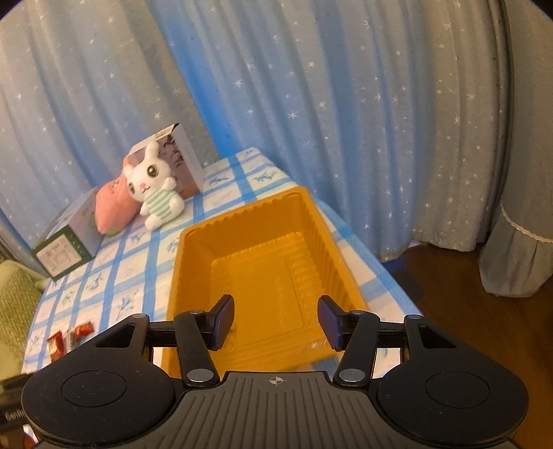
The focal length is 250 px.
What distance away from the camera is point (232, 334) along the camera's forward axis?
0.318m

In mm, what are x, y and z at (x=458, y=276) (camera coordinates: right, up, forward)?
(897, -180, 1035)

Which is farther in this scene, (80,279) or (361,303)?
(80,279)

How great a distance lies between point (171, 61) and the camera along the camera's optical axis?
0.598 m

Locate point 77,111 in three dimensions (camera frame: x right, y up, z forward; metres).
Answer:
(-0.691, 0.451, 0.630)

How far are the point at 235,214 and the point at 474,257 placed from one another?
1.286m

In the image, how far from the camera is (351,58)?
0.636 m

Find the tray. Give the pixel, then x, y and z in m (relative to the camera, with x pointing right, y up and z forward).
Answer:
[262,262], at (-0.019, -0.035, 0.402)

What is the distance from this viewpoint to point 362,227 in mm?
1034

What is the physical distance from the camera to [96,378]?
4.7 cm

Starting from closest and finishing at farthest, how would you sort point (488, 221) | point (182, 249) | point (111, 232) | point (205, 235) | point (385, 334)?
point (385, 334), point (182, 249), point (205, 235), point (111, 232), point (488, 221)

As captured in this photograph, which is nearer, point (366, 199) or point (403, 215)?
point (366, 199)

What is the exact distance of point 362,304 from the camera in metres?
0.222

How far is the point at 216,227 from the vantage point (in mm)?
412

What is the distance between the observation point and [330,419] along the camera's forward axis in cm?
4.3

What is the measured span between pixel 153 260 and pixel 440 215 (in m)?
1.187

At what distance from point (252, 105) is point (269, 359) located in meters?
0.719

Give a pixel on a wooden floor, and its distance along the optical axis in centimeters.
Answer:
[484,327], 80.8 centimeters

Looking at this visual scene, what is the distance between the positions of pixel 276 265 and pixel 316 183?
1.881 ft
